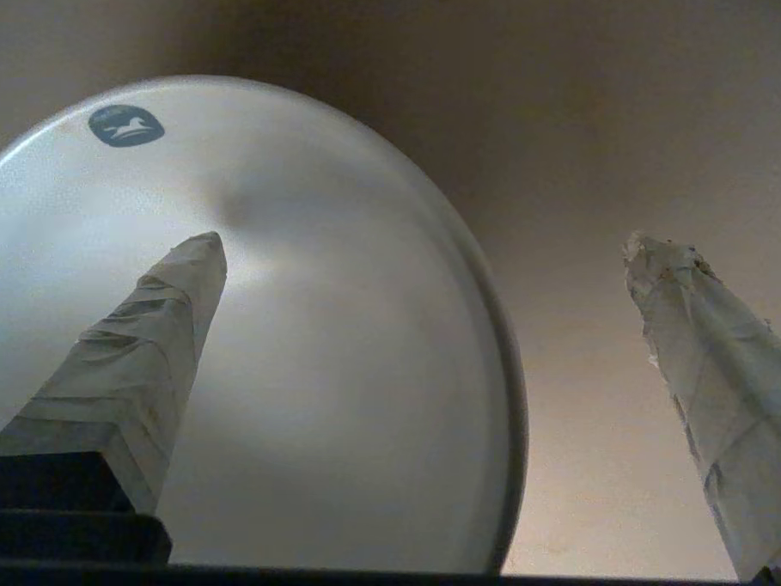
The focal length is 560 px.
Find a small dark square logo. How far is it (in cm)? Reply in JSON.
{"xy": [126, 127], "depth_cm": 10.8}
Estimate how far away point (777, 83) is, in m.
0.14
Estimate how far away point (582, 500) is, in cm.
14.4
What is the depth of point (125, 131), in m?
0.11
